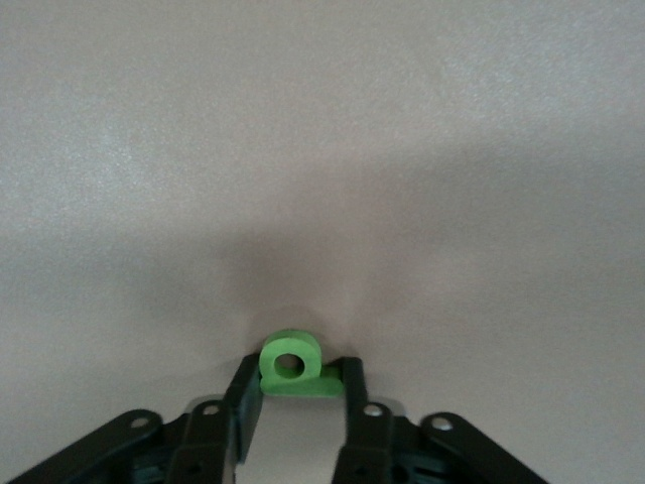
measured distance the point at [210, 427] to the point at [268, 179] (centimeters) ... 8.3
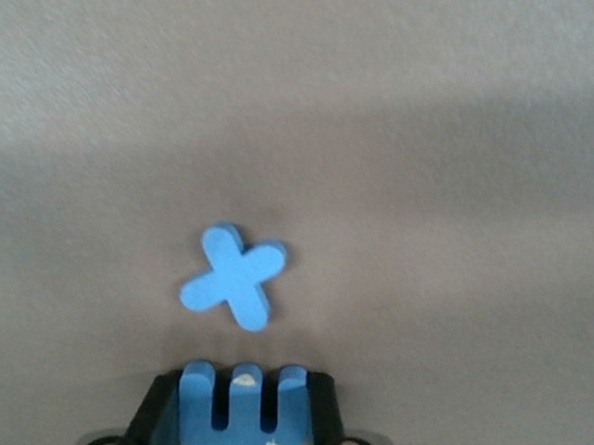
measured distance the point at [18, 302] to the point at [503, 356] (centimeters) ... 13.8
